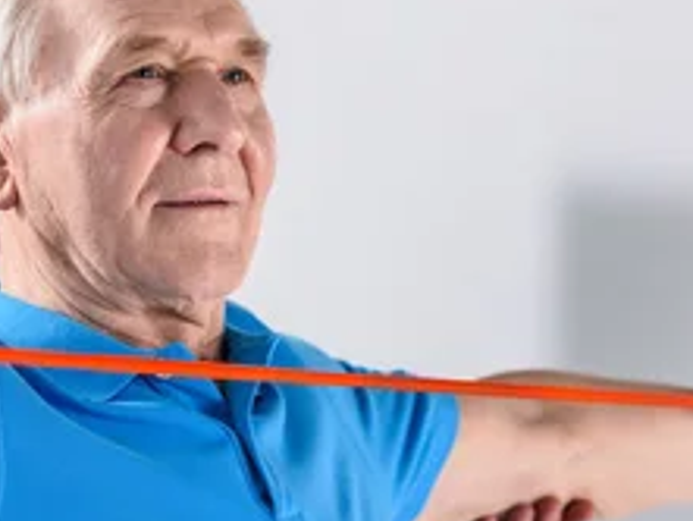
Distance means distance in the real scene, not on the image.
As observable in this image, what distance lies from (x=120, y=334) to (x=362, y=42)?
5.05ft

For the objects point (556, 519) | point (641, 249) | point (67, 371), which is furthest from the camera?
point (641, 249)

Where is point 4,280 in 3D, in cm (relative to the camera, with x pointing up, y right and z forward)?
(-2, -26, 169)

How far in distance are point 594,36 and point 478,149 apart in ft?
0.94

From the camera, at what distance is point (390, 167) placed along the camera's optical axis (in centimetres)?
316

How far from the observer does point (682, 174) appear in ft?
11.7

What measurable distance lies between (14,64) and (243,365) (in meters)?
0.29

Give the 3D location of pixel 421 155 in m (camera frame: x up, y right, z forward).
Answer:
(0.15, 0.11, 3.20)

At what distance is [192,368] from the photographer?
4.74 ft

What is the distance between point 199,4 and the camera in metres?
1.64

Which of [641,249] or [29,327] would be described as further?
[641,249]

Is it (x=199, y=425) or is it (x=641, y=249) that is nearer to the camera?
(x=199, y=425)

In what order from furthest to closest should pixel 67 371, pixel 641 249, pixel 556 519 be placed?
pixel 641 249 > pixel 556 519 > pixel 67 371

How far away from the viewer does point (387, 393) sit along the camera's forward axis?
1809 mm

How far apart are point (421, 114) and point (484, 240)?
242mm

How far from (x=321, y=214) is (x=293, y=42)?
0.24 m

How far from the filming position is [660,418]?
1987mm

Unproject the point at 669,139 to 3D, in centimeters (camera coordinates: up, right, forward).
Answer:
(19, 51, 355)

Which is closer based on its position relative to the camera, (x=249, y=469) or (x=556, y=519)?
(x=249, y=469)

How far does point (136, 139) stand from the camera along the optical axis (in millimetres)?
1594

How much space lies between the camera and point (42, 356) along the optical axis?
52.3 inches

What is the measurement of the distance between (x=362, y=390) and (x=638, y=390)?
279mm

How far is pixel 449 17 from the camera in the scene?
321 cm
